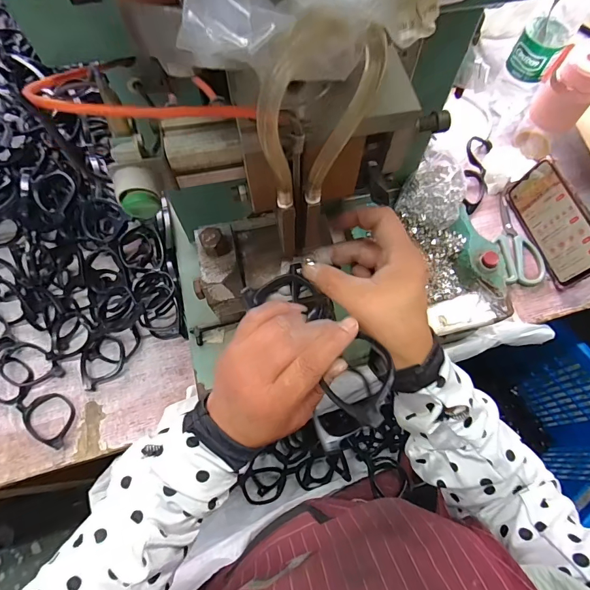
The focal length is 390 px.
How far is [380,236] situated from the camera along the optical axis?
27.0 centimetres

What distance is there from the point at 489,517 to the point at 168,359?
371 millimetres

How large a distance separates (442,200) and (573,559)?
0.361 m

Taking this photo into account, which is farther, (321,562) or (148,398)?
(148,398)

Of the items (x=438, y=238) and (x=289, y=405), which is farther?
(x=438, y=238)

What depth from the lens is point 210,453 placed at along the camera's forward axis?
10.92 inches

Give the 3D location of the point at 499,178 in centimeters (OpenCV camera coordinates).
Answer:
(30.4, -17.2, 55.7)

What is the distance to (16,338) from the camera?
18.73 inches

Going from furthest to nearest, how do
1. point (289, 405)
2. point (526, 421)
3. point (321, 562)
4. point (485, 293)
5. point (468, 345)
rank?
point (526, 421)
point (468, 345)
point (485, 293)
point (321, 562)
point (289, 405)

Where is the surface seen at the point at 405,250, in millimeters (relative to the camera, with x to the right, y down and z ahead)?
(77, -31, 264)

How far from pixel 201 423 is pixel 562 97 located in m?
0.611

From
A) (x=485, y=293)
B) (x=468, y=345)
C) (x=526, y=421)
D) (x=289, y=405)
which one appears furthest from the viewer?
(x=526, y=421)

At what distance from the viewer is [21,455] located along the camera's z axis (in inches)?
17.06

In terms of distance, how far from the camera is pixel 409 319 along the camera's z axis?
0.262 m

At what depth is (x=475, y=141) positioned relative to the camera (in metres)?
0.601

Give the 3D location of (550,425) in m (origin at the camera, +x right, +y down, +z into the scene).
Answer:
(0.728, 0.370, 1.041)

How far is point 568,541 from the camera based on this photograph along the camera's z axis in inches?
10.08

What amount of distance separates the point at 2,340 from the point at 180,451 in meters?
0.327

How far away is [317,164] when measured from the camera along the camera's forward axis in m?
0.201

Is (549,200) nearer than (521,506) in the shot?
No

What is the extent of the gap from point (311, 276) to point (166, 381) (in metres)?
0.266

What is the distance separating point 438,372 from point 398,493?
321 millimetres

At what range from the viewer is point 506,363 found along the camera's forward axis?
3.543 ft
